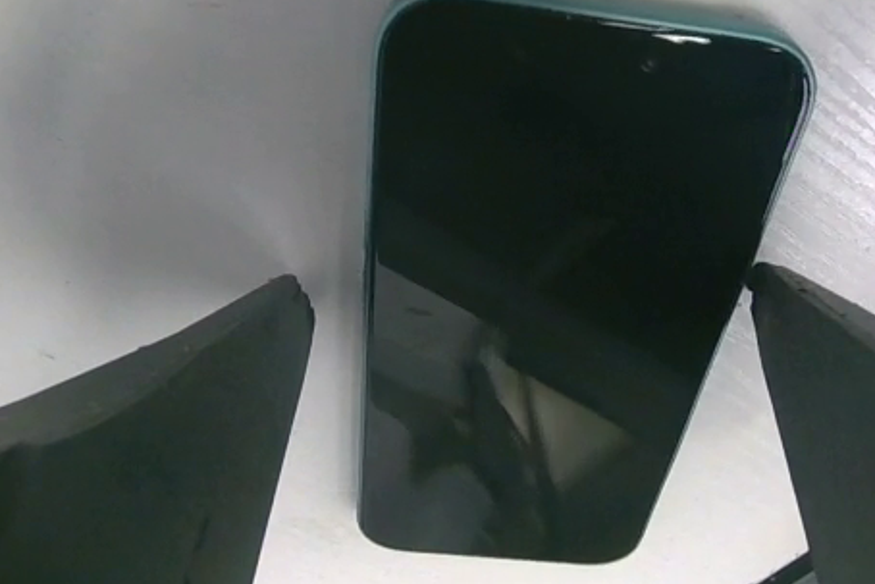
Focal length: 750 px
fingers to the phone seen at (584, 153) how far Around 34 mm, I'd say.
